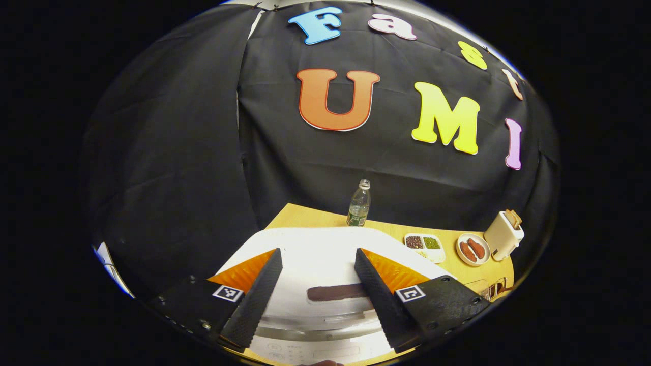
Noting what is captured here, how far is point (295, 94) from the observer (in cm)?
51.9

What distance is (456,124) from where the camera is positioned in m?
0.437

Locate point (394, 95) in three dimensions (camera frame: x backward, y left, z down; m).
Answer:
(-0.463, -0.252, -0.370)

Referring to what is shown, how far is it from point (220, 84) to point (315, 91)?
1.257ft

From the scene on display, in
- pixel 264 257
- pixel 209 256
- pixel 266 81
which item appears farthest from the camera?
pixel 209 256

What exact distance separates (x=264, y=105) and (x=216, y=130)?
0.714 ft

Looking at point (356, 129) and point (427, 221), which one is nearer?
point (356, 129)

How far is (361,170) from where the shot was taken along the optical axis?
0.609 metres

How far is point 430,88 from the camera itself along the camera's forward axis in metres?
0.408

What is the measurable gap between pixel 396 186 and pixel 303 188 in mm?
385

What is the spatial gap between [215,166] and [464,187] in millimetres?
1051

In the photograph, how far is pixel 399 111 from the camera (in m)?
0.487

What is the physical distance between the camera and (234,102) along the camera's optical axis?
1.629ft

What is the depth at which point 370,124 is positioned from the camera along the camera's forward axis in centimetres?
52.9

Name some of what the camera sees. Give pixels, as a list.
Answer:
- white rice cooker lid (315,264)
- dark strip (335,293)

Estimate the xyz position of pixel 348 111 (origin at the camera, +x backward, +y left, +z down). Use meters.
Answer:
(-0.522, -0.082, -0.303)

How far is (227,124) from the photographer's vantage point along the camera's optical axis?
0.515 meters

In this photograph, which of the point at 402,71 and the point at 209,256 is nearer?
the point at 402,71
